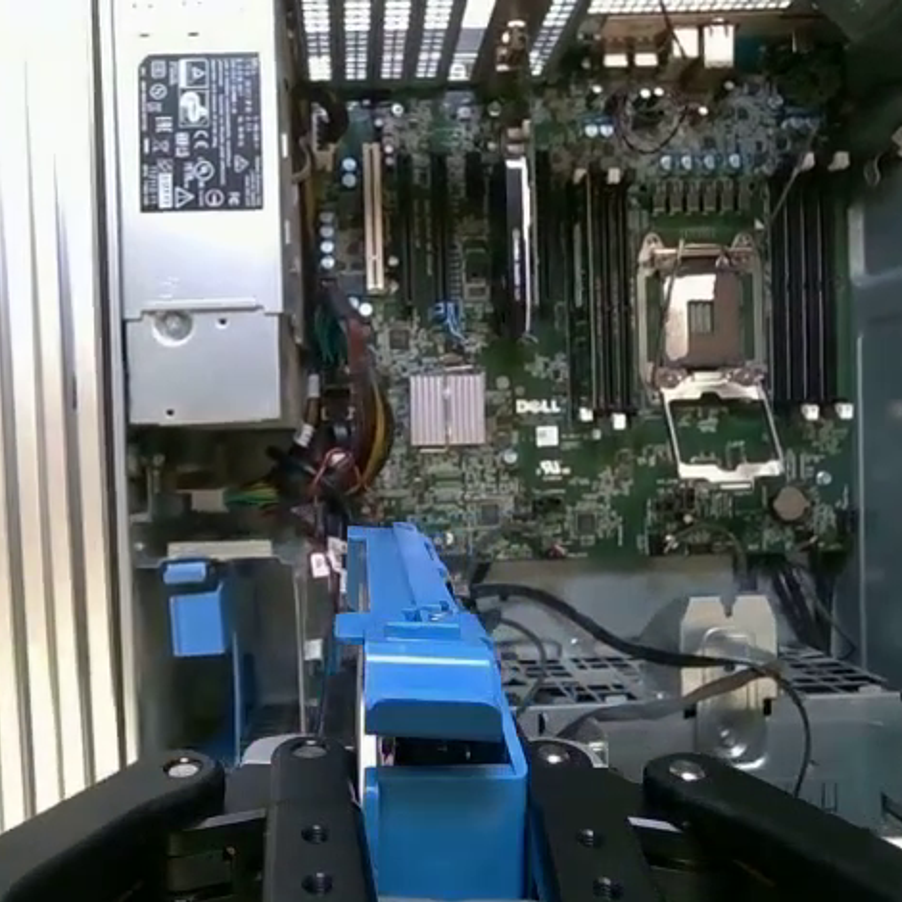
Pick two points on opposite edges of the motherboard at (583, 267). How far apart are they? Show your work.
Actual span ≈ 29.1 cm
Edges: (579, 78), (591, 558)
Span in pixels = √((591 − 579)² + (558 − 78)²) = 480 px
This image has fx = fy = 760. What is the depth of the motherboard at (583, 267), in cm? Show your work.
Distance from the camera = focal length × actual span ÷ span in pixels = 760 × 29.1 ÷ 480 = 46.1 cm
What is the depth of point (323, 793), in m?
0.097
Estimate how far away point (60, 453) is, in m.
0.495
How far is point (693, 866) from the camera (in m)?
0.099
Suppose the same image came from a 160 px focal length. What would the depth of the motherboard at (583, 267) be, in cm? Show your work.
Distance from the camera = focal length × actual span ÷ span in pixels = 160 × 29.1 ÷ 480 = 9.7 cm
